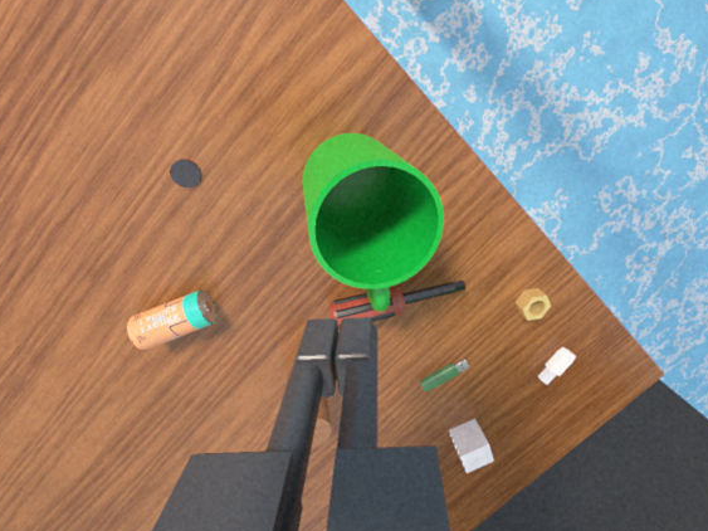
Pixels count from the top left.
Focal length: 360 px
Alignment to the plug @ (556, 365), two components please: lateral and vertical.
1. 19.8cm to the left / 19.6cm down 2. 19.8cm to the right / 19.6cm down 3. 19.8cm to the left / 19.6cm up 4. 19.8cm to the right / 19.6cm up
2. 19.8cm to the right / 19.6cm down
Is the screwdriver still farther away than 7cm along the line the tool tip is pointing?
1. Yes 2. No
1. Yes
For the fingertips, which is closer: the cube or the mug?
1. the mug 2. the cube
1. the mug
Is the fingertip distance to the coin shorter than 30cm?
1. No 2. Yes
2. Yes
